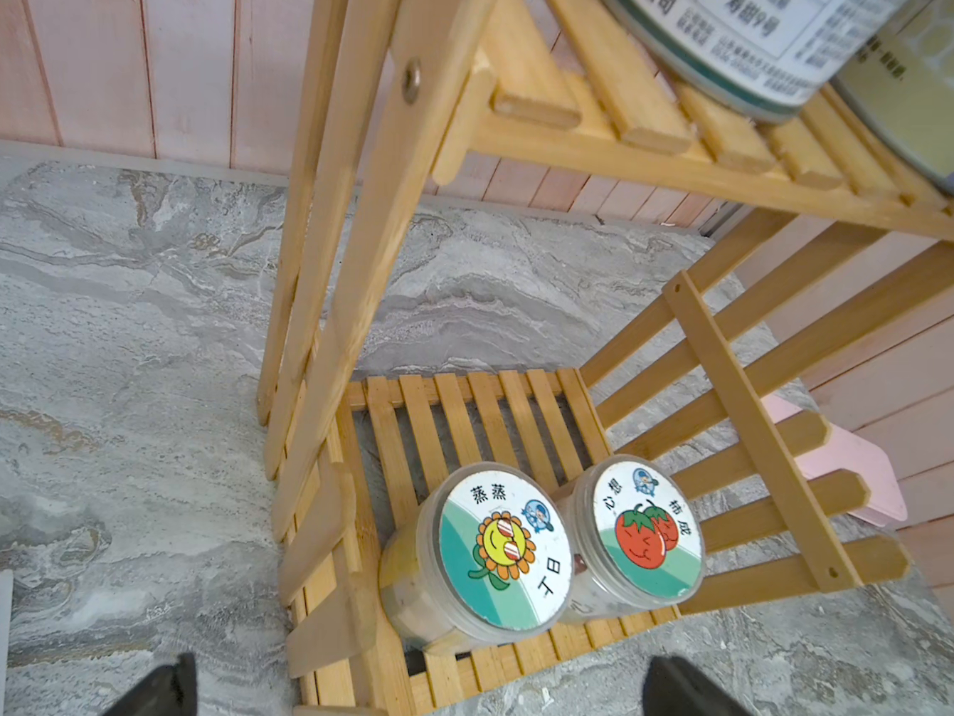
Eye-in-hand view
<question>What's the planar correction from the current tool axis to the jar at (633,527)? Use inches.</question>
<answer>Right: 4.7 in / down: 3.6 in</answer>
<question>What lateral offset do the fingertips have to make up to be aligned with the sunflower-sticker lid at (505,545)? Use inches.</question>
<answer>Right: 1.7 in</answer>
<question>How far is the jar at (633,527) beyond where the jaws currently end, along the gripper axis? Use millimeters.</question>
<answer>149 mm</answer>
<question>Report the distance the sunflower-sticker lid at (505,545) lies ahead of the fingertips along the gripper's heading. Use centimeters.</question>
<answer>12.1 cm</answer>
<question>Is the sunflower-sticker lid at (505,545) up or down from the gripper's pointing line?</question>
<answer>Down</answer>
